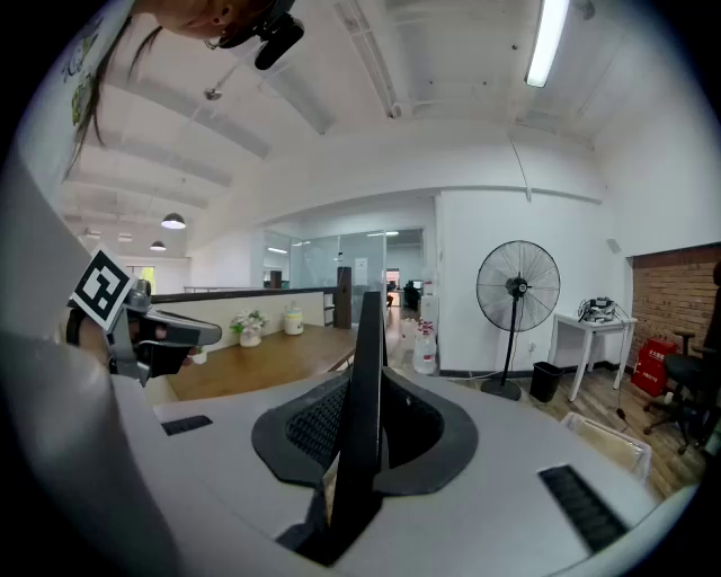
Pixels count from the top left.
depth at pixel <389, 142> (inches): 73.1
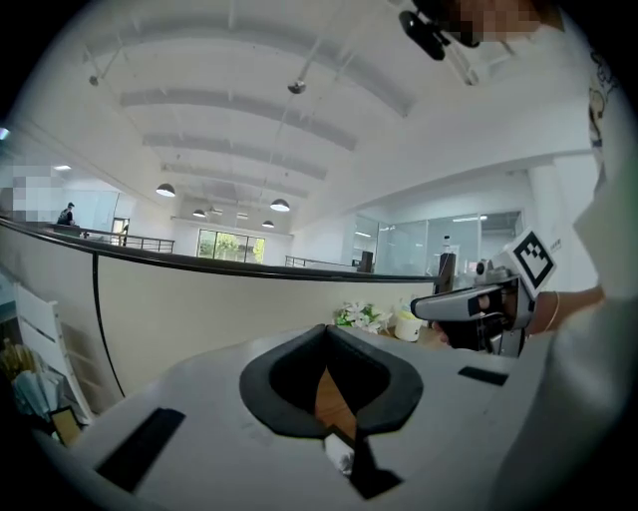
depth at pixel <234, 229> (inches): 190.0
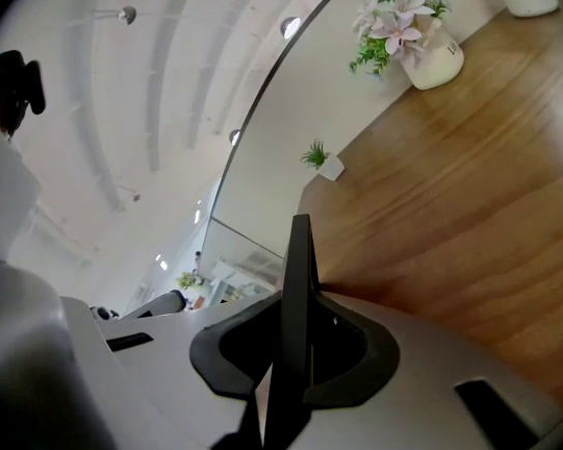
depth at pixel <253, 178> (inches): 21.3
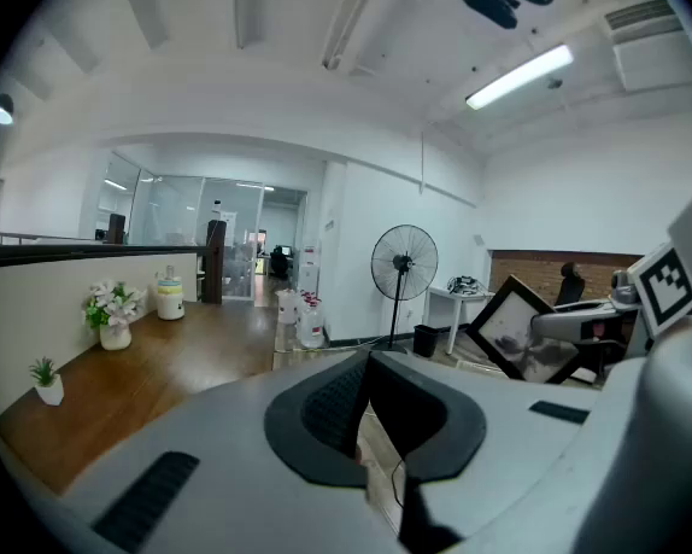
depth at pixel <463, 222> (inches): 94.3
